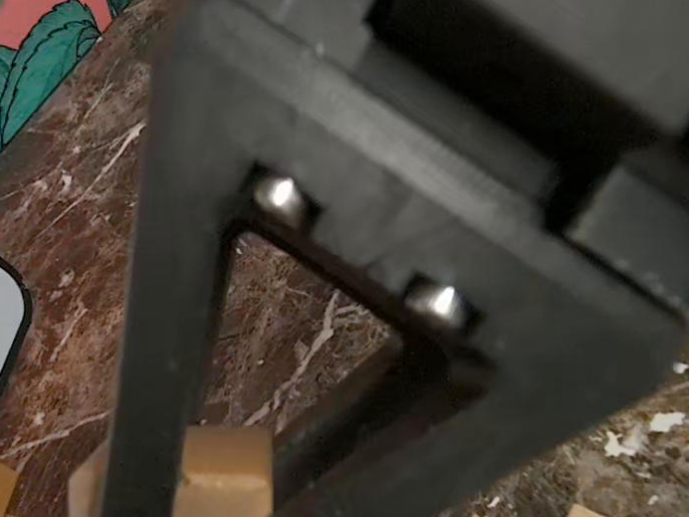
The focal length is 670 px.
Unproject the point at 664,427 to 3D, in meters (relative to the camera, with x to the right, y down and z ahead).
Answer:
(0.139, 0.072, 0.316)

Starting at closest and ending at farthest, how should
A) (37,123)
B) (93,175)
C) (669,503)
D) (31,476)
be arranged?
(669,503), (31,476), (93,175), (37,123)

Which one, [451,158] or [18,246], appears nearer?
[451,158]

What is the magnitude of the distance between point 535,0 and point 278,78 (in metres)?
0.02

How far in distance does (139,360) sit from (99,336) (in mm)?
371

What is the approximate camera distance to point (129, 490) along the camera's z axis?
81 millimetres

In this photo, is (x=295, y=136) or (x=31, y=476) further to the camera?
(x=31, y=476)

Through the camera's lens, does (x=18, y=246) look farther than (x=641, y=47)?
Yes

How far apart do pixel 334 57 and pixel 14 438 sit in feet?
1.27

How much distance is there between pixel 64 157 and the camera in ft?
1.84

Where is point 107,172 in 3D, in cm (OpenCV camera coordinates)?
(-19.6, -6.5, 53.3)

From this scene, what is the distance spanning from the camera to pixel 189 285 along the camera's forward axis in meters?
0.08

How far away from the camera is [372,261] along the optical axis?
74 millimetres

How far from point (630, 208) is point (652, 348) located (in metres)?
0.01

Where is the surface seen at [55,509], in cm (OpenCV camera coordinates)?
(-16.1, 13.0, 34.3)

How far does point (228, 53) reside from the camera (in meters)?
0.07

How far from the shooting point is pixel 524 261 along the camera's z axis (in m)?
0.07

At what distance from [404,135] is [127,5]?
0.72 meters

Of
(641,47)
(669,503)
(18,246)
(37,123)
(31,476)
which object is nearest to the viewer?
(641,47)

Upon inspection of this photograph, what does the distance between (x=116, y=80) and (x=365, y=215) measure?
609 millimetres

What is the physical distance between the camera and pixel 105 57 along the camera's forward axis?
2.148ft

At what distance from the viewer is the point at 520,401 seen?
0.248ft

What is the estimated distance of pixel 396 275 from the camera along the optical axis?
0.243 feet
